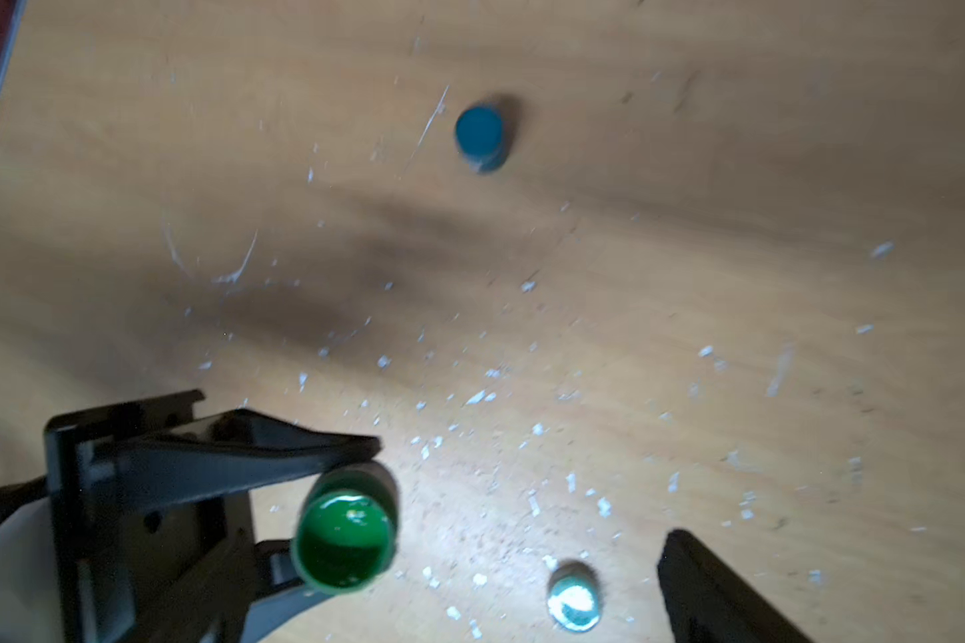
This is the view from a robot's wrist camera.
the paint jar at x=345, y=533 broader than 7 cm
Answer:
no
How far back from the lens is the paint jar at x=345, y=533? Use centimeters. Leave out the unit.
Answer:
13.7
